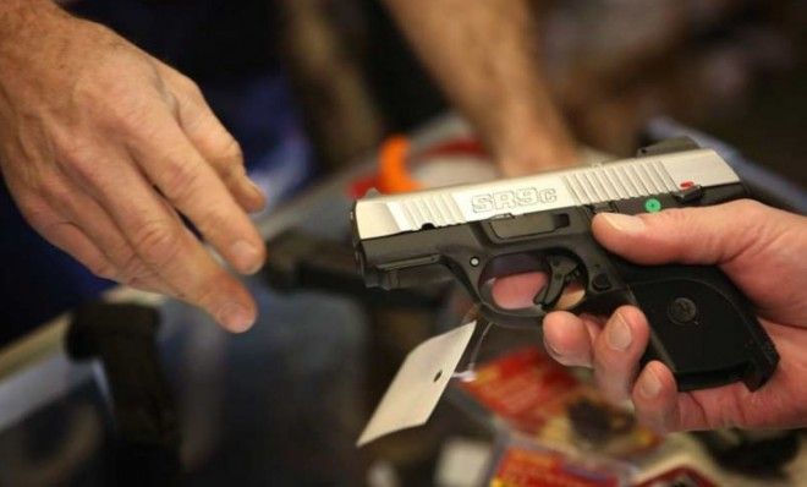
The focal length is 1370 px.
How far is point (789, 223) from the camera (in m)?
0.572
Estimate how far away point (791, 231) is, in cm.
57.2
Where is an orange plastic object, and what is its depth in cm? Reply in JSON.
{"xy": [395, 167], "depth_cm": 76.5}
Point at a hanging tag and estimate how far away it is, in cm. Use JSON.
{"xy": [418, 384], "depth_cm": 56.0}
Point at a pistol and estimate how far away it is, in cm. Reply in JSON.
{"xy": [571, 256], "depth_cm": 55.6}
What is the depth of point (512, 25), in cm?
83.1
